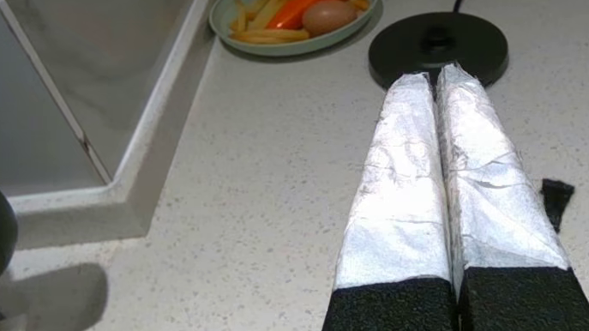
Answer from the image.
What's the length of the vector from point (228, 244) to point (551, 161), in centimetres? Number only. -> 26.1
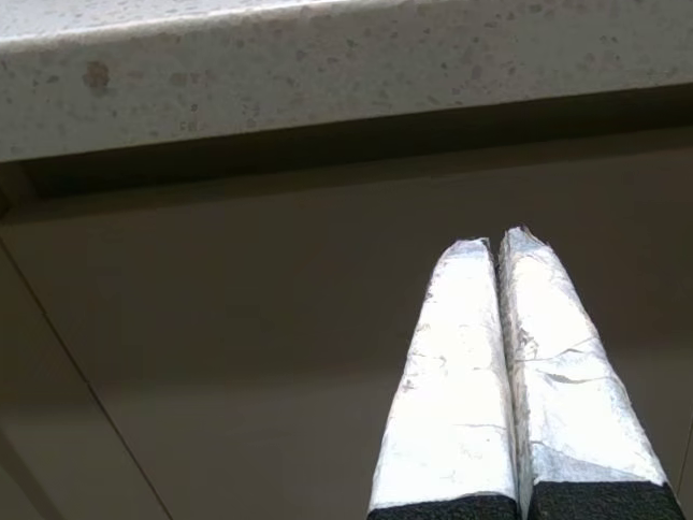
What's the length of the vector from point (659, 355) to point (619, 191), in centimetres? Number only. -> 10.0
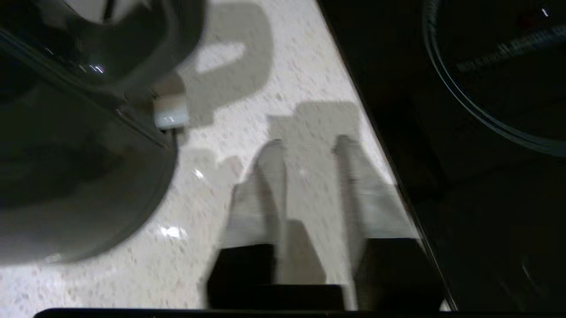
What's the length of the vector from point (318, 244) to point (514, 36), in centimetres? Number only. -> 22.4
